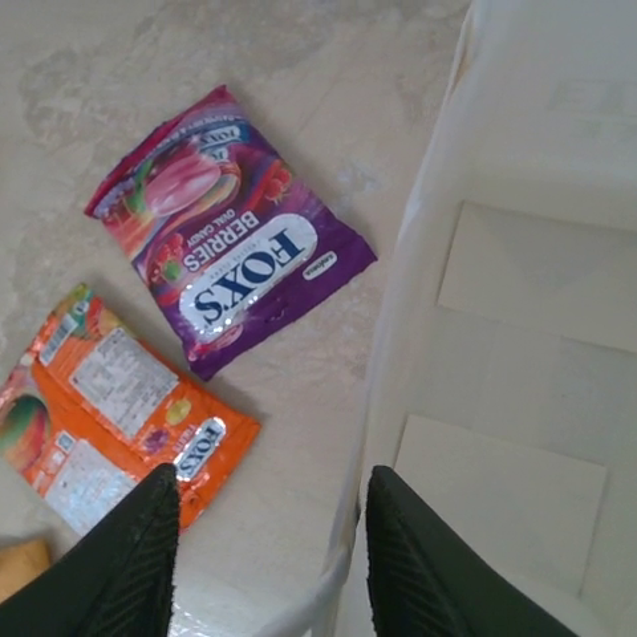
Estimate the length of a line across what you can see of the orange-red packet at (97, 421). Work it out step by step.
True span ≈ 16.4 cm
Opposite edges: (20, 359), (205, 507)
Span in pixels = sqrt((205 - 20)^2 + (507 - 359)^2) = 237 px
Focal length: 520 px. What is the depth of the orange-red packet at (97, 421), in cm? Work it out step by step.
Distance from the camera = focal length * true span / span in pixels = 520 * 16.4 / 237 = 36.0 cm
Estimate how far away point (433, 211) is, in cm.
32.3
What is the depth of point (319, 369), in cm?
33.1
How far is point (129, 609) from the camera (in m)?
0.069
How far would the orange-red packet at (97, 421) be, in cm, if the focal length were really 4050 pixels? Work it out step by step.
Distance from the camera = focal length * true span / span in pixels = 4050 * 16.4 / 237 = 280.3 cm
